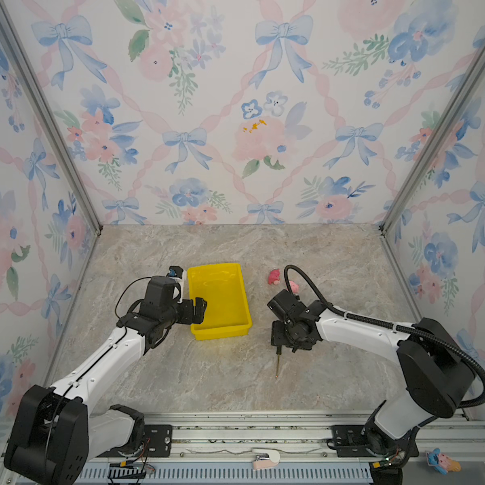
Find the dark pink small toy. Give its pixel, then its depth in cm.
(274, 277), 103.0 cm
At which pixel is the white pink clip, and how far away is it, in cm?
(265, 458), 71.7 cm
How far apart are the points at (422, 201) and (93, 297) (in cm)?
117.6
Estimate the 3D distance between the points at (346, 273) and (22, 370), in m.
1.05
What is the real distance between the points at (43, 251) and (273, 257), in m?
0.76
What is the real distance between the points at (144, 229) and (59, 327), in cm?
46.9
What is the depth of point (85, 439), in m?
0.43
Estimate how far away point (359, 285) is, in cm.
105.1
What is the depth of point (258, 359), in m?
0.89
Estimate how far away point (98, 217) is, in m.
1.23
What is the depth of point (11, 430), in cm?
41.9
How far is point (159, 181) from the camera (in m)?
1.10
